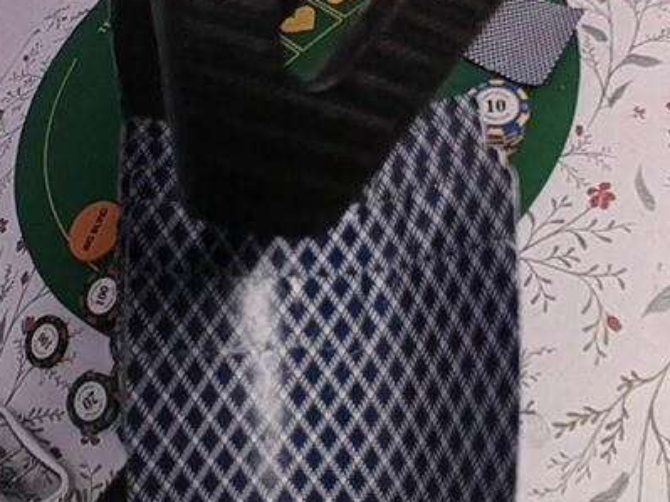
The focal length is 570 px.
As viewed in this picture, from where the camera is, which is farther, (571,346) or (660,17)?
(660,17)

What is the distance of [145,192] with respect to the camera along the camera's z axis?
0.269ft

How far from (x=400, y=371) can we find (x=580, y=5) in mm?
400

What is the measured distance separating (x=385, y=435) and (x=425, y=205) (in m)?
0.03

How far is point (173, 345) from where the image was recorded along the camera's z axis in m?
0.08

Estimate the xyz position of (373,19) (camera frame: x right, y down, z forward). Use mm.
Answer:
(4, -20, 47)

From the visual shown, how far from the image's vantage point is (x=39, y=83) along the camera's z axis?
0.50m

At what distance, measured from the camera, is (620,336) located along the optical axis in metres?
0.28

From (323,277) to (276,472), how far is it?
0.091 ft

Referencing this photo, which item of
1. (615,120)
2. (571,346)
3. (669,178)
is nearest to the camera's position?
(571,346)

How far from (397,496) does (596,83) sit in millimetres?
352

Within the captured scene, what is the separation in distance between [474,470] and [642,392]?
248 millimetres

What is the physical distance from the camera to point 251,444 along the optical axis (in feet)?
0.24

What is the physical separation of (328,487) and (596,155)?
12.40 inches

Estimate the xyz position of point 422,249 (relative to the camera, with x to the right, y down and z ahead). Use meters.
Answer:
(0.012, 0.000, 0.079)

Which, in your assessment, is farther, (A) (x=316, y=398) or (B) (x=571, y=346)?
(B) (x=571, y=346)

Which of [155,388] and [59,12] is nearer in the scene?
[155,388]

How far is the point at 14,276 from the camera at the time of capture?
404 millimetres

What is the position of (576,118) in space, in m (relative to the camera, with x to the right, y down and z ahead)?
(0.157, -0.082, 0.341)

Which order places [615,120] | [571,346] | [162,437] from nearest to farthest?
[162,437]
[571,346]
[615,120]

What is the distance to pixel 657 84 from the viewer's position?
13.16 inches

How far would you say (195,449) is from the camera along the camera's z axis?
0.07 meters

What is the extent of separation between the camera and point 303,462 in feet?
0.24
